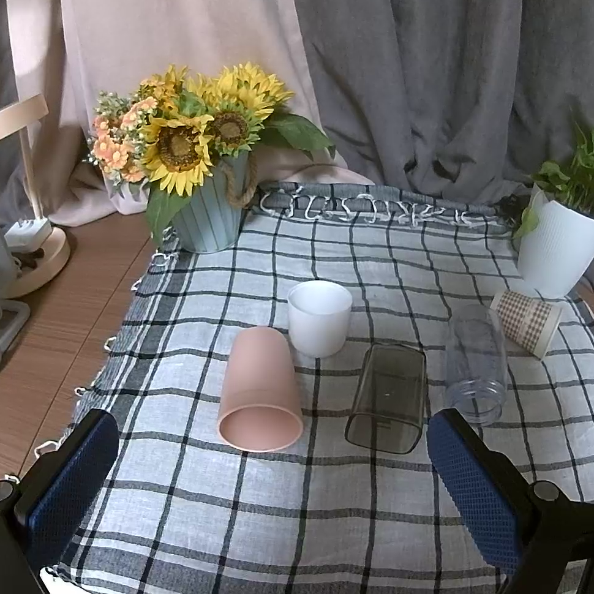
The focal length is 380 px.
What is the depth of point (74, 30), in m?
0.434
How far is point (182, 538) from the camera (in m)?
0.271
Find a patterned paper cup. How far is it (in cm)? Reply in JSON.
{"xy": [530, 321], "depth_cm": 38.0}
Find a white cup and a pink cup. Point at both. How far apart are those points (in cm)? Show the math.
White cup: at (312, 332), depth ≈ 38.7 cm
Pink cup: at (261, 398), depth ≈ 30.0 cm
Offset in the image plane ≈ 6.9 cm
Depth offset = 38.7 - 30.0 = 8.7 cm
Distance = √(offset in the image plane² + depth offset²) = √(6.9² + 8.7²) = 11.1 cm
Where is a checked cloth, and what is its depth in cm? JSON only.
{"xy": [319, 537], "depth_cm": 27.2}
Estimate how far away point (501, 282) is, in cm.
51.0
